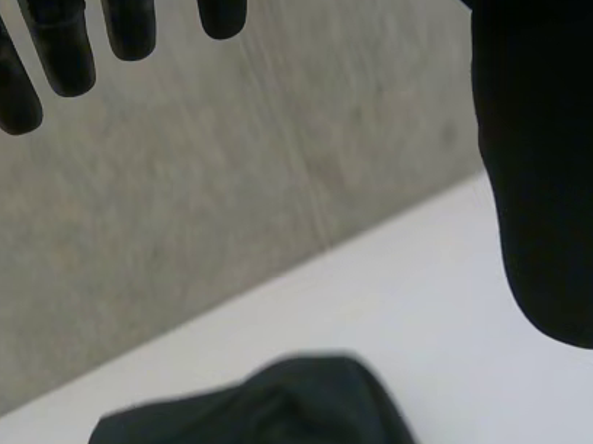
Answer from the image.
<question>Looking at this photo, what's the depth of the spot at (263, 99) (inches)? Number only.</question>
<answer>27.4</answer>
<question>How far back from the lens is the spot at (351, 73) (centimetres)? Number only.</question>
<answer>72.8</answer>
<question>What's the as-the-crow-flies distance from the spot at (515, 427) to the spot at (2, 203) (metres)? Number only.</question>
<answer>0.553</answer>
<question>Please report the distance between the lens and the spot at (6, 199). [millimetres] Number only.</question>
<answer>609</answer>
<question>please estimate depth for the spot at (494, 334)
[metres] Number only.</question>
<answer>0.544</answer>
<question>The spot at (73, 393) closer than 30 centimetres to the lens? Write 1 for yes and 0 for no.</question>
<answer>0</answer>
